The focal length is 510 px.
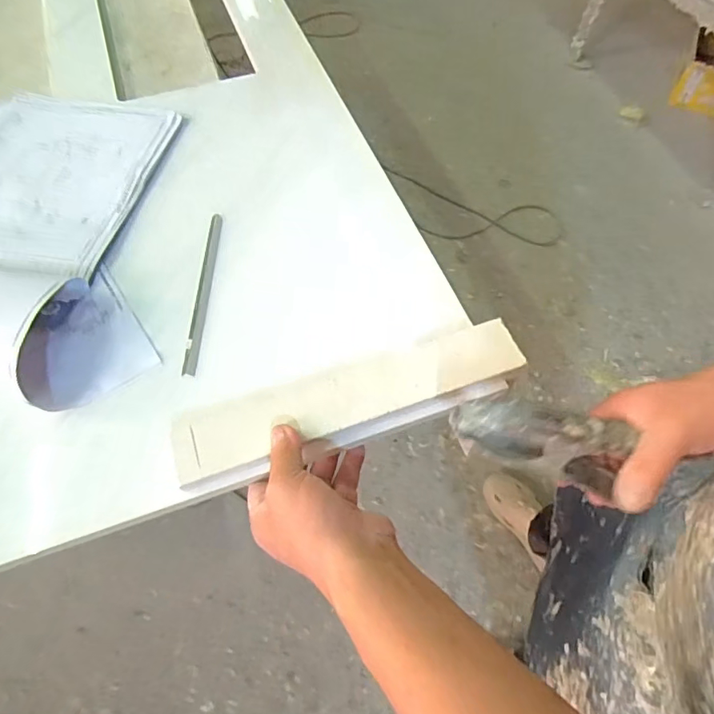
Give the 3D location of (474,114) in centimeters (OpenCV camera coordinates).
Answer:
(50.7, -104.7, 219.0)

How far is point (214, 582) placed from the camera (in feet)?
3.90

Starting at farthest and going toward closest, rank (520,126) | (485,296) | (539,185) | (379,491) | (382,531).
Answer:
(520,126)
(539,185)
(485,296)
(379,491)
(382,531)

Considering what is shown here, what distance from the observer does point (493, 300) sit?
1.63 metres

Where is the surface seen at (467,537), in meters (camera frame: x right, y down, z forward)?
(0.272, 0.445, 1.250)

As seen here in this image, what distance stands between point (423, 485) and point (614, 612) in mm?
871

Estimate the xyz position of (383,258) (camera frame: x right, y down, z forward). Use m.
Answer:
(0.027, -0.102, 0.524)

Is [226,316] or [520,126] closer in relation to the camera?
[226,316]

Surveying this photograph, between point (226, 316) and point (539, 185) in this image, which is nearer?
point (226, 316)

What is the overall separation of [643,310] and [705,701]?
1.52 m

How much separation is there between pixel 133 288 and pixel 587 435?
0.42 m

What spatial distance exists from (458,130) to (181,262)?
1921mm

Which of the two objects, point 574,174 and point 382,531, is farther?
point 574,174

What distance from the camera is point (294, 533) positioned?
1.065 feet

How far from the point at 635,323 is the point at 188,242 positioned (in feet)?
4.85

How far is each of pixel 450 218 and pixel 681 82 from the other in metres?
1.26

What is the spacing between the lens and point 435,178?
1.97m

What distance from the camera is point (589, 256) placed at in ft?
5.69

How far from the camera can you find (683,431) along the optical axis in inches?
12.94

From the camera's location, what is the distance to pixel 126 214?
53.5 cm

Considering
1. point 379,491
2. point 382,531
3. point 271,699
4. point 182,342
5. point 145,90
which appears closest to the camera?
point 382,531

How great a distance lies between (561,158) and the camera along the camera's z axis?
6.729 ft

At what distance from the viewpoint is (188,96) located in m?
0.65
